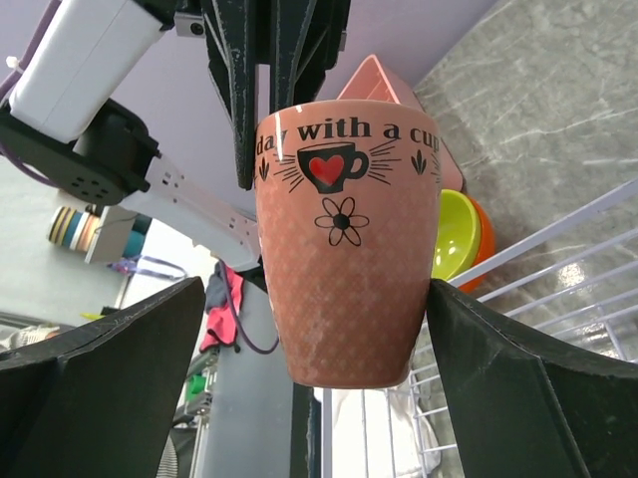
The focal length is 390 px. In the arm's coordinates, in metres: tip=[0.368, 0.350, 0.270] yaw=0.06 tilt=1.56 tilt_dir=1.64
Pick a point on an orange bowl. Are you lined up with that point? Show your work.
Orange bowl: pixel (488, 239)
Going straight down, the gripper lands at: (625, 401)
Gap right in the image ≈ -0.033 m
Gap up in the image ≈ 0.138 m
Image right, in the arm's axes = (cos(yaw), sin(yaw)) = (cos(0.06), sin(0.06)) = (0.998, 0.060)
Image up, in the arm's axes = (-sin(yaw), cos(yaw)) = (-0.060, 0.998)
Move = gap right × image right + gap up × image up = -0.033 × (0.998, 0.060) + 0.138 × (-0.060, 0.998) = (-0.041, 0.136) m
Target = tip + move = (0.368, 0.350) + (-0.041, 0.136) = (0.327, 0.486) m
Distance to move = √((-0.041)² + 0.136²) = 0.142 m
Lined up (within 0.02 m)? 0.142 ≥ 0.02, so no
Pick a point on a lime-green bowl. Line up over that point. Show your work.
Lime-green bowl: pixel (460, 221)
Going straight down, the gripper lands at: (625, 401)
Gap right in the image ≈ -0.055 m
Gap up in the image ≈ 0.174 m
Image right, in the arm's axes = (cos(yaw), sin(yaw)) = (cos(0.06), sin(0.06)) = (0.998, 0.060)
Image up, in the arm's axes = (-sin(yaw), cos(yaw)) = (-0.060, 0.998)
Move = gap right × image right + gap up × image up = -0.055 × (0.998, 0.060) + 0.174 × (-0.060, 0.998) = (-0.065, 0.170) m
Target = tip + move = (0.368, 0.350) + (-0.065, 0.170) = (0.303, 0.520) m
Distance to move = √((-0.065)² + 0.170²) = 0.182 m
Lined up to begin with (within 0.02 m)? 0.182 ≥ 0.02, so no
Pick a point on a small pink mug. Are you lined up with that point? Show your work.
Small pink mug: pixel (349, 169)
Going straight down, the gripper lands at: (625, 401)
Gap right in the image ≈ 0.049 m, after correcting for the viewing angle (in raw pixels, the point is left of the landing spot)
Gap up in the image ≈ 0.006 m
Image right, in the arm's axes = (cos(yaw), sin(yaw)) = (cos(0.06), sin(0.06)) = (0.998, 0.060)
Image up, in the arm's axes = (-sin(yaw), cos(yaw)) = (-0.060, 0.998)
Move = gap right × image right + gap up × image up = 0.049 × (0.998, 0.060) + 0.006 × (-0.060, 0.998) = (0.049, 0.009) m
Target = tip + move = (0.368, 0.350) + (0.049, 0.009) = (0.417, 0.359) m
Distance to move = √(0.049² + 0.009²) = 0.050 m
Lined up (within 0.02 m)? 0.050 ≥ 0.02, so no
